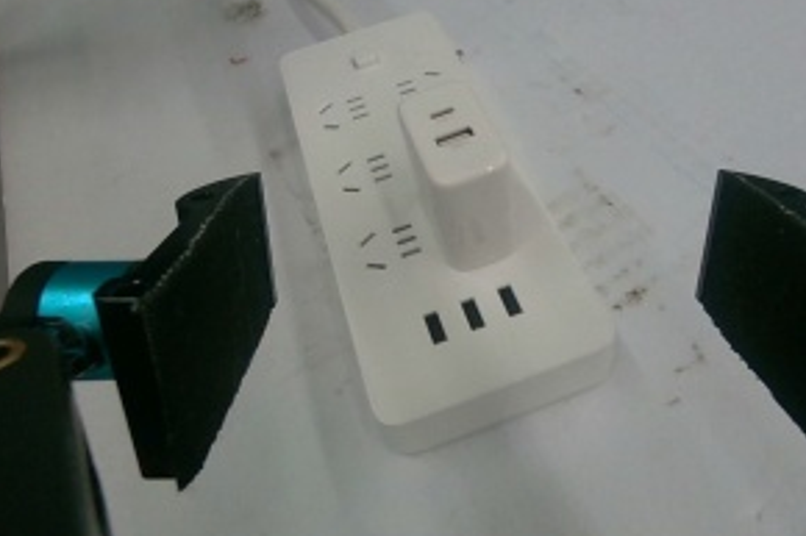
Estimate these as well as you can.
Measured side to side, is the power strip located at <482, 329> larger than 12cm? True or false?
=> False
